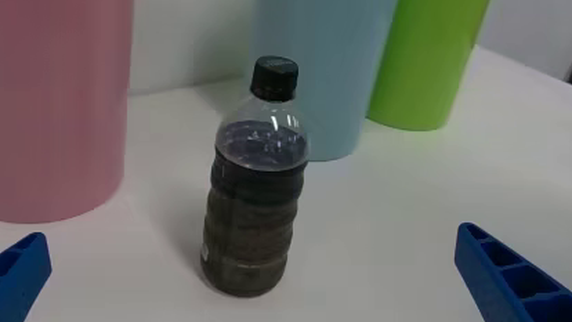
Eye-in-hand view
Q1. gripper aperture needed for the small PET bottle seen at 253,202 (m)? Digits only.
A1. 0.065

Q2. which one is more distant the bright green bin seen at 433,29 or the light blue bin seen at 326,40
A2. bright green bin

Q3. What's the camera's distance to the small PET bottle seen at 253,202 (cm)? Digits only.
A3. 37.6

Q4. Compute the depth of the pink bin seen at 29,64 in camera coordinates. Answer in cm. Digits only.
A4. 39.4

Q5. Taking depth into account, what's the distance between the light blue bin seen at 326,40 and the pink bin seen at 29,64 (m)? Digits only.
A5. 0.282

